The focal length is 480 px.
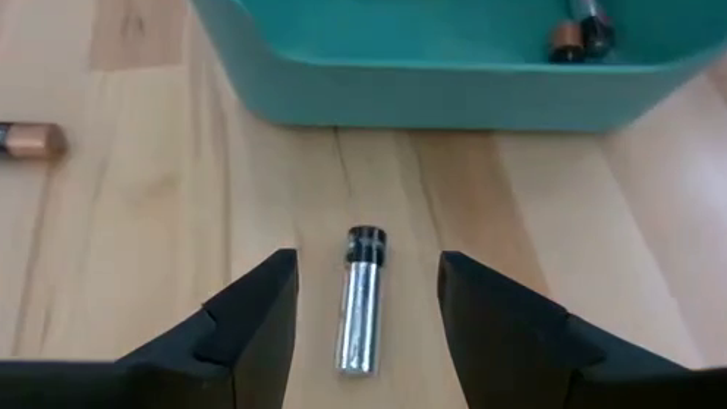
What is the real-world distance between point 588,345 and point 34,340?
16.5 centimetres

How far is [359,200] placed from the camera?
0.186m

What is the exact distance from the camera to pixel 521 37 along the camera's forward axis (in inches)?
9.08

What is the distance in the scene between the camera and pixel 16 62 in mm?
203

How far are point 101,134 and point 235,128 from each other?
5.6 cm

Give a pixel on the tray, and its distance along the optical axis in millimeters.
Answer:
(444, 69), 155 millimeters

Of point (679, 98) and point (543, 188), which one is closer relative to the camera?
point (543, 188)

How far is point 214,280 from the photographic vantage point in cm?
16.6

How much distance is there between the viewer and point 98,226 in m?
0.171

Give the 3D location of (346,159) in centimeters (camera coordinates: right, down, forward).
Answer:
(-0.7, -1.9, 19.4)

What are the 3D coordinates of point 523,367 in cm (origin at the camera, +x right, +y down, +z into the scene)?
(2.3, 2.4, 7.1)

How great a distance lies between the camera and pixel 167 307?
6.30 inches

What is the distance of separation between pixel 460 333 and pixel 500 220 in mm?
102

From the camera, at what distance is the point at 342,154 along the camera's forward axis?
0.640ft

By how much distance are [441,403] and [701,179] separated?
0.477 ft

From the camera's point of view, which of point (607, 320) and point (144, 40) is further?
point (144, 40)

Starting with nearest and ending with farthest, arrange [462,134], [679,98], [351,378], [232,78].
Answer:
1. [351,378]
2. [232,78]
3. [462,134]
4. [679,98]

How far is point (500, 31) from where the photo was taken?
231mm

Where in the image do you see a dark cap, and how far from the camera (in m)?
[365,245], 0.168 m
